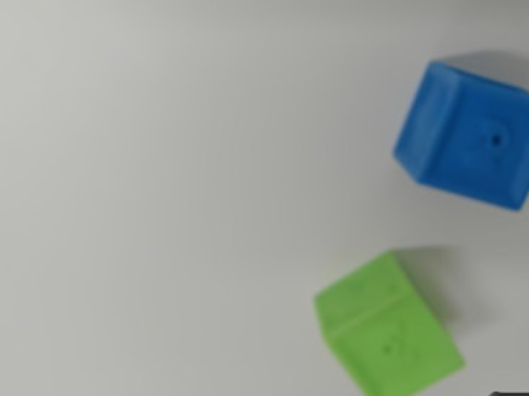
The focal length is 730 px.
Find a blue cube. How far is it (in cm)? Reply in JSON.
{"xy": [477, 135], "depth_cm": 35.4}
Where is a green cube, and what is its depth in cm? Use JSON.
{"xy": [380, 328], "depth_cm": 38.9}
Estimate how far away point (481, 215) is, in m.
0.418
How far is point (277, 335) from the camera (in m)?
0.446
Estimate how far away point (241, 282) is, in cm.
43.6
